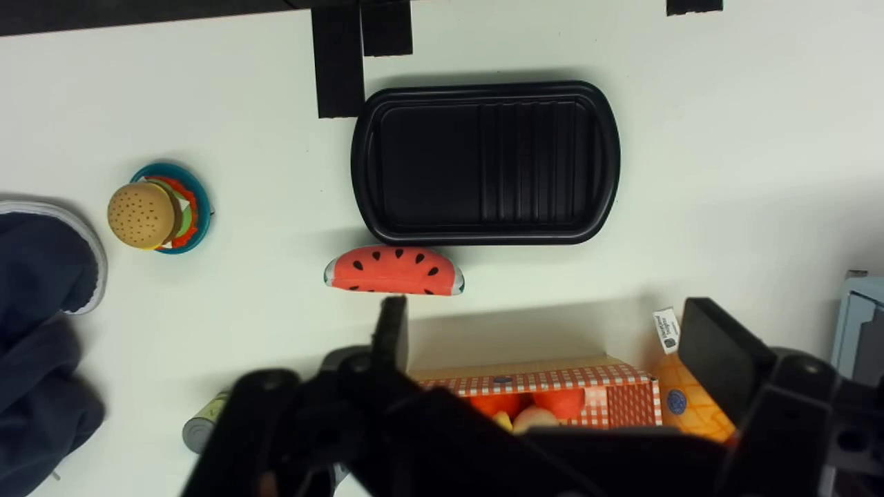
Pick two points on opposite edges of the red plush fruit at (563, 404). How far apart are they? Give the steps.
Real size ≈ 4.7 cm
Opposite edges: (538, 406), (584, 403)
Size in the image = sqrt((584 - 538)^2 + (406 - 403)^2) = 46 px
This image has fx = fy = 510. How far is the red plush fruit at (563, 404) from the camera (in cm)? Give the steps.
Depth = focal length * real size / size in the image = 510 * 4.7 / 46 = 52.1 cm
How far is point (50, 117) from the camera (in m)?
0.56
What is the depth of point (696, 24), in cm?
47.8
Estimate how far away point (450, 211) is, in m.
0.53
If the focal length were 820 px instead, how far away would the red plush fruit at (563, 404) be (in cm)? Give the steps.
Depth = focal length * real size / size in the image = 820 * 4.7 / 46 = 83.8 cm
